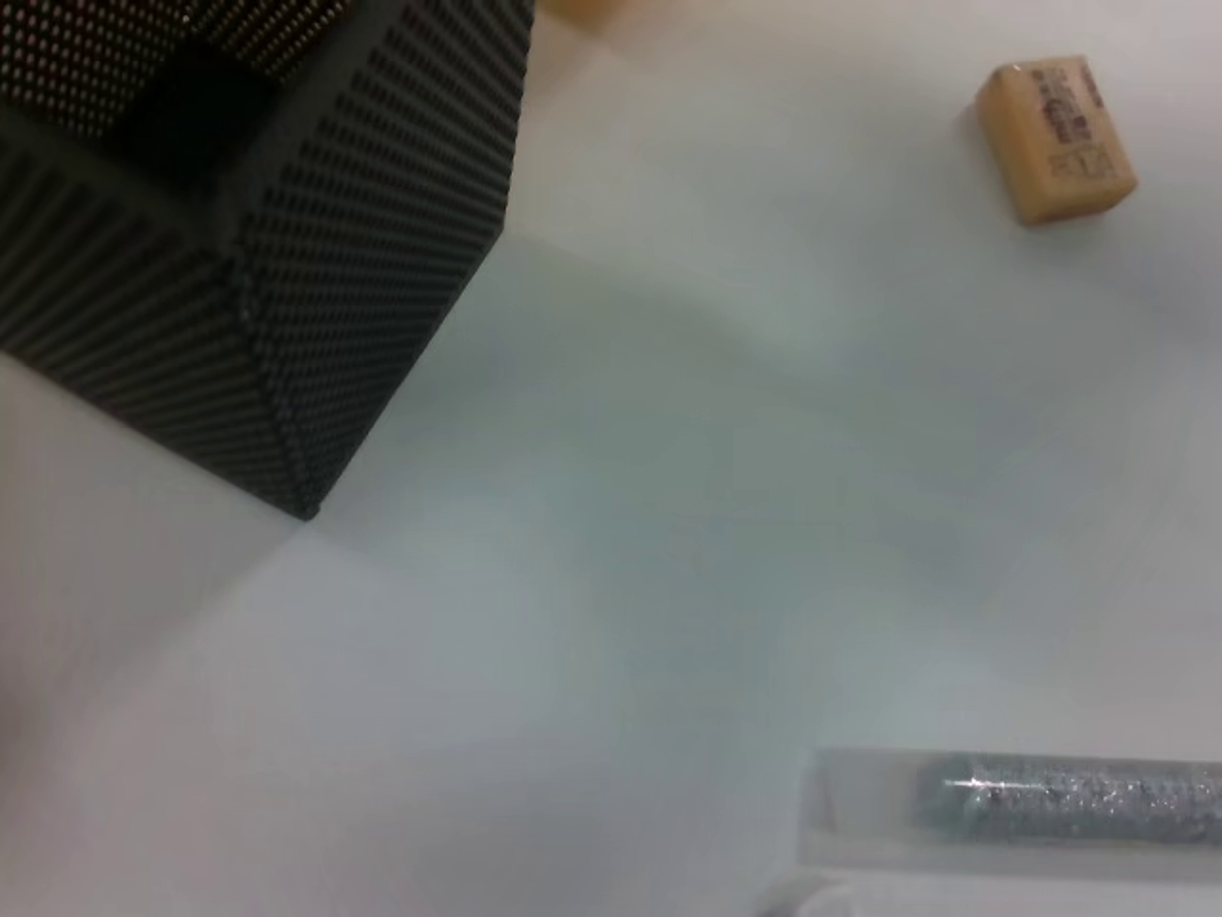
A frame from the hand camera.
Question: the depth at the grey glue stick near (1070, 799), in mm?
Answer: 202 millimetres

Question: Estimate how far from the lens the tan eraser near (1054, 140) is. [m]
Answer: 0.243 metres

